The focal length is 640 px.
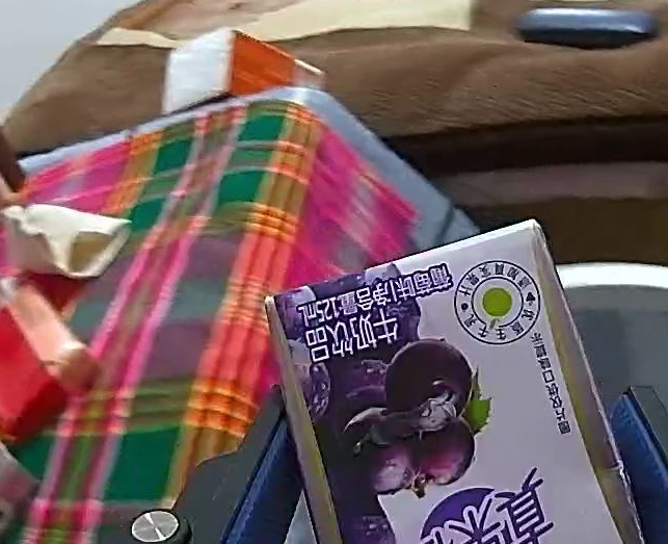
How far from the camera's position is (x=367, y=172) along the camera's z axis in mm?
481

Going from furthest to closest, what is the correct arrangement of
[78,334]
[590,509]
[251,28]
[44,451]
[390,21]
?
1. [251,28]
2. [390,21]
3. [78,334]
4. [44,451]
5. [590,509]

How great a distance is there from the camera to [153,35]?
91.8 cm

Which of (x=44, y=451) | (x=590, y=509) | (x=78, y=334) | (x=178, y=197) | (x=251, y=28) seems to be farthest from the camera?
(x=251, y=28)

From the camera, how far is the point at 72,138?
0.77 metres

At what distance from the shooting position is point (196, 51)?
54.7 centimetres

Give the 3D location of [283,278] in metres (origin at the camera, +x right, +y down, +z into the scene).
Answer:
(-0.027, 0.003, 0.334)

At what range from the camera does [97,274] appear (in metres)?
0.37

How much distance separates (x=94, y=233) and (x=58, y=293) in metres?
0.04

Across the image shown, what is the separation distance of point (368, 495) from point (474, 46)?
545mm

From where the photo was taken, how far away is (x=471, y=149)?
523 millimetres

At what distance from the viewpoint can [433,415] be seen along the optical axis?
0.321 ft

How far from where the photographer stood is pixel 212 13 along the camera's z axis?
3.131 ft

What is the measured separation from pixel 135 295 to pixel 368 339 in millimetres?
262

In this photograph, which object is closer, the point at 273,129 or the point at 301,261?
the point at 301,261

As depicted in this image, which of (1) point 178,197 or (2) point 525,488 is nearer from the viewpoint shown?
(2) point 525,488

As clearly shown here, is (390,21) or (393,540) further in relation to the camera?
(390,21)

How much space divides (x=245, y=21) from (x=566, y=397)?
90.4cm

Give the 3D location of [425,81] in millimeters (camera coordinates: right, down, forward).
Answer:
(78, -169, 551)

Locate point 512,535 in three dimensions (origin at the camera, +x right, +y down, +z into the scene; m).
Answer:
(0.026, 0.040, 0.088)

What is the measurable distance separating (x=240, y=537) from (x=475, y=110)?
483mm

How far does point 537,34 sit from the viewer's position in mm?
584

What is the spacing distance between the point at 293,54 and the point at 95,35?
1.548 feet
